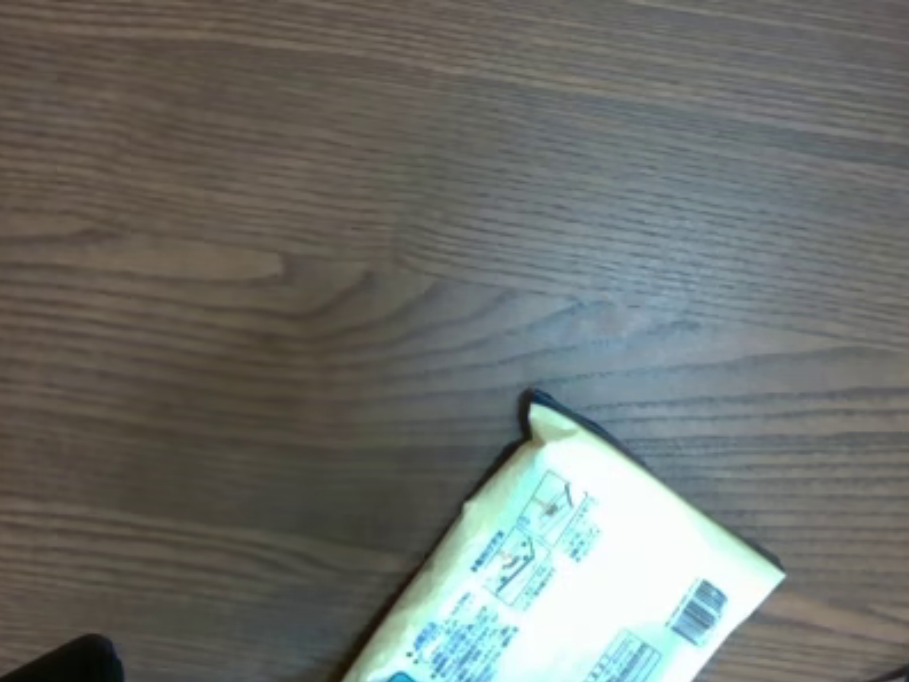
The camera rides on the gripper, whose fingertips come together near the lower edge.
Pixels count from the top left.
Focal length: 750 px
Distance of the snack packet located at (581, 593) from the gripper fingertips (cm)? 23.0 centimetres
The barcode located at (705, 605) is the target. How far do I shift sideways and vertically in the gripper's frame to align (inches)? 3.4 inches to the right, 5.3 inches down
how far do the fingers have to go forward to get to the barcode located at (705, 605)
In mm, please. 173 millimetres
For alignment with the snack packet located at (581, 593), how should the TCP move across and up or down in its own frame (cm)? 3.5 centimetres to the right, 13.6 centimetres down
